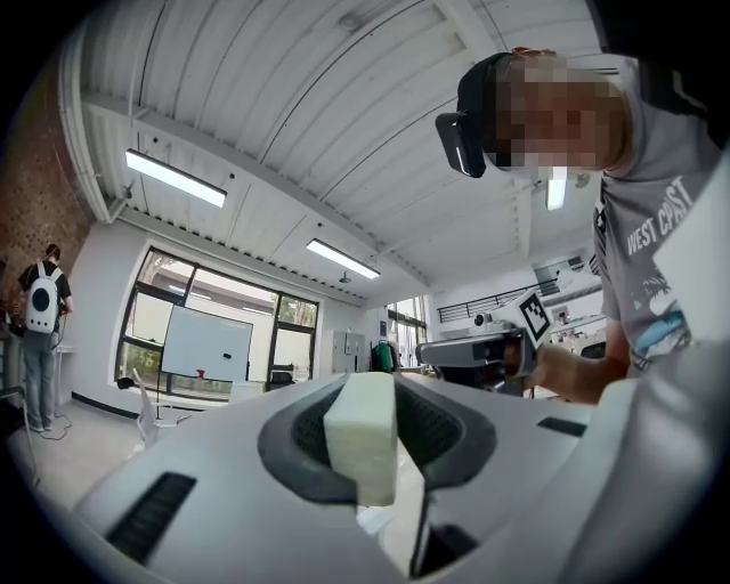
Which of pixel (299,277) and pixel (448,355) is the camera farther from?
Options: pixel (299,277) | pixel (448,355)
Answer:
pixel (299,277)
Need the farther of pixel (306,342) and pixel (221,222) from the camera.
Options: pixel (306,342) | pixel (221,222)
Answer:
pixel (306,342)
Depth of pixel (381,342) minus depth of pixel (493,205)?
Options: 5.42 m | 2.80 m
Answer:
2.80 m
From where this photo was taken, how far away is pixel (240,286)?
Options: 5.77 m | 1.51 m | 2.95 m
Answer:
2.95 m
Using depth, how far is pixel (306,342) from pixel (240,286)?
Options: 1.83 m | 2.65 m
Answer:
1.83 m
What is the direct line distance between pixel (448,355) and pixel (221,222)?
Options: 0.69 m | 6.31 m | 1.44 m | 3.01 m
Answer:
3.01 m
